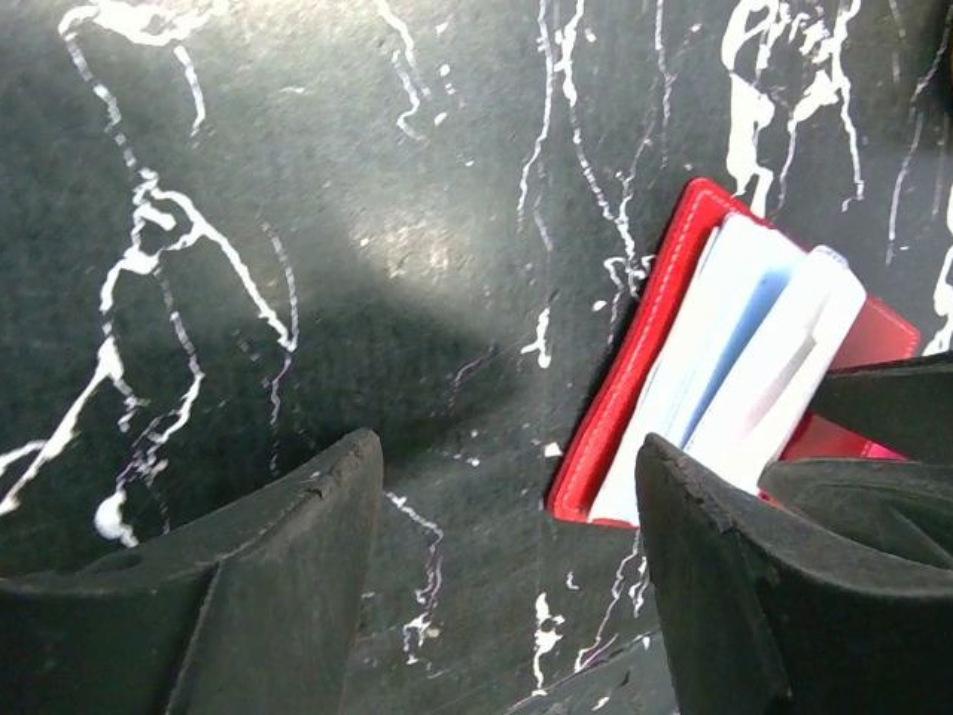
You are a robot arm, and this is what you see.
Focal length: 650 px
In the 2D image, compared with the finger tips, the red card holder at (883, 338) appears higher.
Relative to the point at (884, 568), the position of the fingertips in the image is higher.
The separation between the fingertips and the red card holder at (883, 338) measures 7.0 inches.
